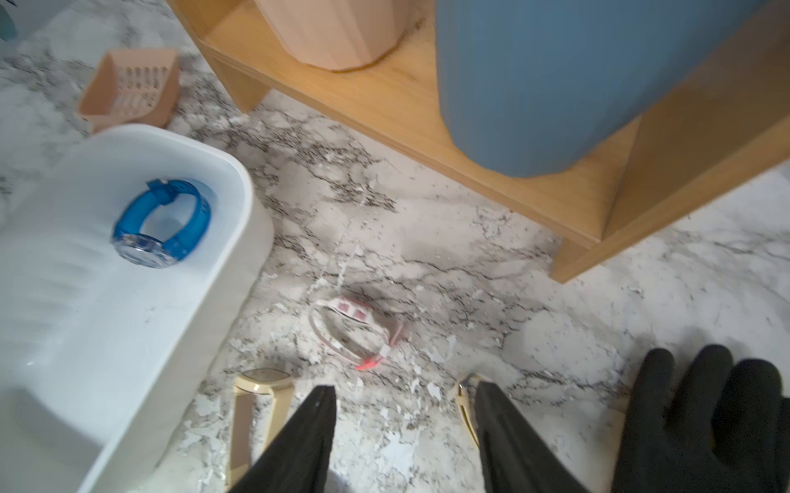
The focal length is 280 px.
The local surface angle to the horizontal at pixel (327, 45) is 75 deg.
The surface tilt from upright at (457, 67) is 7 deg.
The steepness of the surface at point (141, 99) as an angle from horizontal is 5 deg.
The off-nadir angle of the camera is 21 deg.
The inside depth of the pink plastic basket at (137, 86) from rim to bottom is 0.8 inches.
